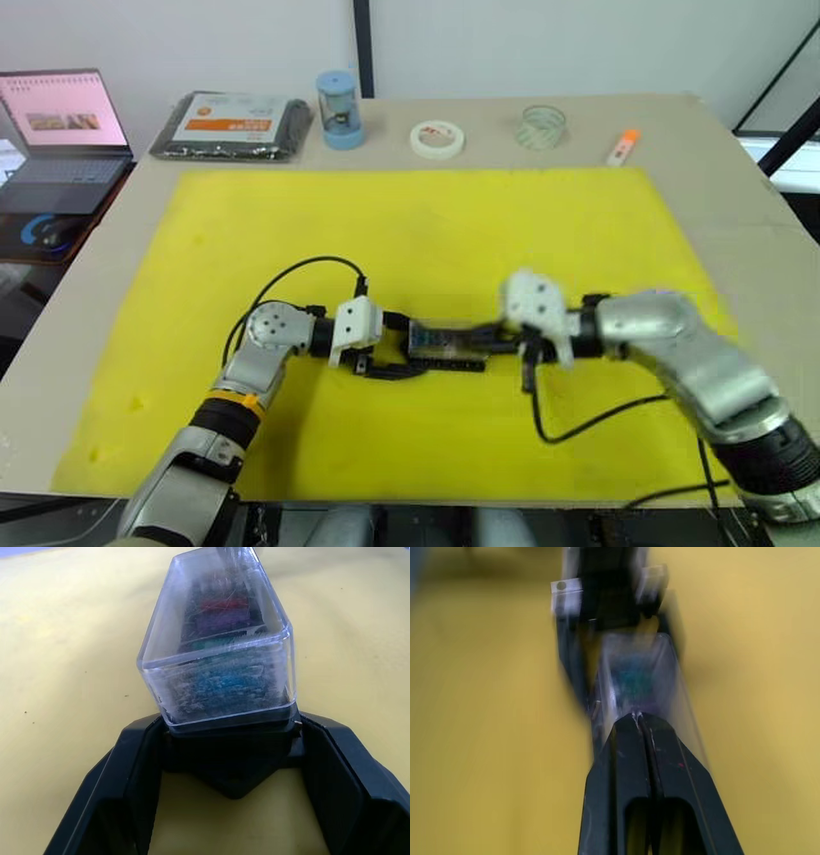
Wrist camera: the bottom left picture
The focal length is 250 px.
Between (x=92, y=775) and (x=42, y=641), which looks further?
(x=42, y=641)

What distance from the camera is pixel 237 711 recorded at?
72 millimetres

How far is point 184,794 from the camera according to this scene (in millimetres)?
87

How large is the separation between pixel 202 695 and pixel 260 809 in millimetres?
43

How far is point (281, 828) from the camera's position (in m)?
0.08

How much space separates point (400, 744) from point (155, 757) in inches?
3.39

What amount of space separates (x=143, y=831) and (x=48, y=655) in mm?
147

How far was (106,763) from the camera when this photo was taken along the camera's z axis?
0.06 metres

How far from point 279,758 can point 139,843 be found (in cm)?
4.6

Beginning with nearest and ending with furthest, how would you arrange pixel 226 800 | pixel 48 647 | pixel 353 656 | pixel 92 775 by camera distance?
pixel 92 775
pixel 226 800
pixel 353 656
pixel 48 647

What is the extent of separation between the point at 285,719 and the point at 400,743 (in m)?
0.05

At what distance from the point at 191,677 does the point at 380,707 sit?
0.273 ft

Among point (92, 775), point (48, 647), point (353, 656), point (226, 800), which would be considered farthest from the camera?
point (48, 647)

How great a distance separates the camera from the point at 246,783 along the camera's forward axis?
0.07 meters

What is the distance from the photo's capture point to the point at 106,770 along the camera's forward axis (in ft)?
0.20

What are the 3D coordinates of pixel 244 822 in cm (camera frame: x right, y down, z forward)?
(1.3, 3.9, 8.0)

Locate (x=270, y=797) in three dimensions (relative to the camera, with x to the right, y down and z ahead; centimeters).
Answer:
(2.2, 3.3, 8.4)

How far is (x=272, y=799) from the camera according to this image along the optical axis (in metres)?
0.08

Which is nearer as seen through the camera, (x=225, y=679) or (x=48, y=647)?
(x=225, y=679)

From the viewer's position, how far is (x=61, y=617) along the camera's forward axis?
20.7cm

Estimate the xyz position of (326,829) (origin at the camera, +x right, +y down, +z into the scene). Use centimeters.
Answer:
(3.2, 3.4, 6.5)

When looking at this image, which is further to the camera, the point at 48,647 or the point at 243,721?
the point at 48,647

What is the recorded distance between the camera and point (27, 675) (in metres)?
0.15
